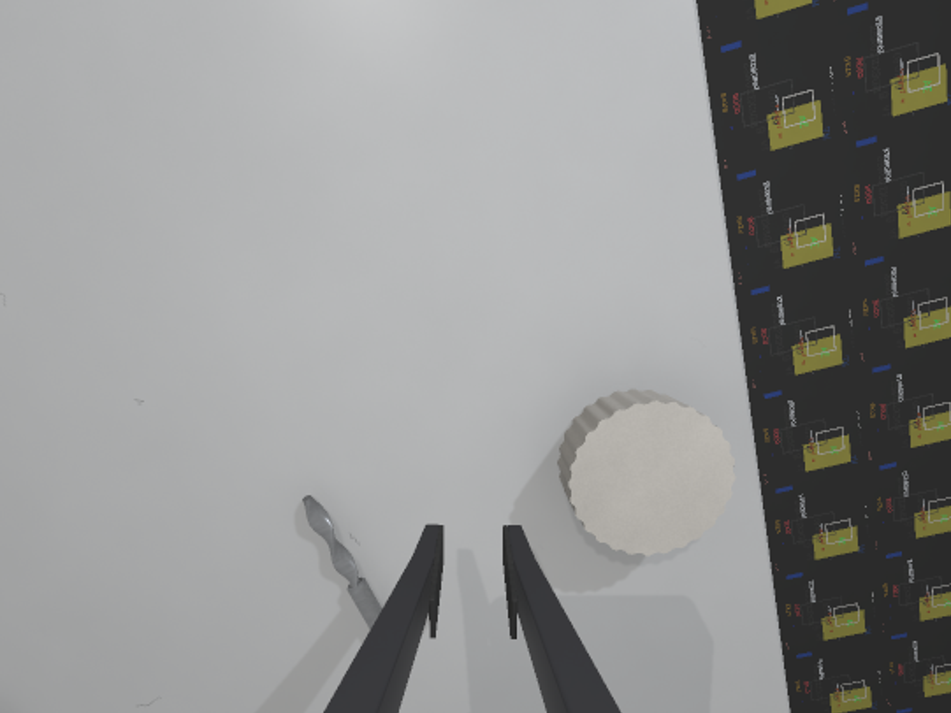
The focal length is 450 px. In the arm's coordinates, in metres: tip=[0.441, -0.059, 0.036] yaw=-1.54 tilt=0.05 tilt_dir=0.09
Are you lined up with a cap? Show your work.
Cap: pixel (646, 471)
Going straight down, the gripper lands at: (473, 495)
Error right in the image: about 0.055 m
Error up in the image: about 0.017 m
Image right, in the arm's axes = (cos(yaw), sin(yaw)) = (cos(-1.54), sin(-1.54)) = (0.031, -1.000)
Image up, in the arm's axes = (-sin(yaw), cos(yaw)) = (1.000, 0.031)
Move = error right * image right + error up * image up = 0.055 * (0.031, -1.000) + 0.017 * (1.000, 0.031) = (0.019, -0.054) m
Goal = tip + move = (0.441, -0.059) + (0.019, -0.054) = (0.460, -0.113) m
Length of the move = sqrt(0.019^2 + (-0.054)^2) = 0.057 m
Lined up (within 0.02 m)? 0.057 >= 0.02, so no
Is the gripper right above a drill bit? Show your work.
Drill bit: pixel (343, 561)
Going straight down, the gripper lands at: (473, 495)
Error right in the image: about -0.048 m
Error up in the image: about -0.025 m
Image right, in the arm's axes = (cos(yaw), sin(yaw)) = (cos(-1.54), sin(-1.54)) = (0.031, -1.000)
Image up, in the arm's axes = (-sin(yaw), cos(yaw)) = (1.000, 0.031)
Move = error right * image right + error up * image up = -0.048 * (0.031, -1.000) + (-0.025) * (1.000, 0.031) = (-0.026, 0.047) m
Goal = tip + move = (0.441, -0.059) + (-0.026, 0.047) = (0.415, -0.012) m
Length of the move = sqrt((-0.026)^2 + 0.047^2) = 0.054 m
Lined up (within 0.02 m)? 0.054 >= 0.02, so no
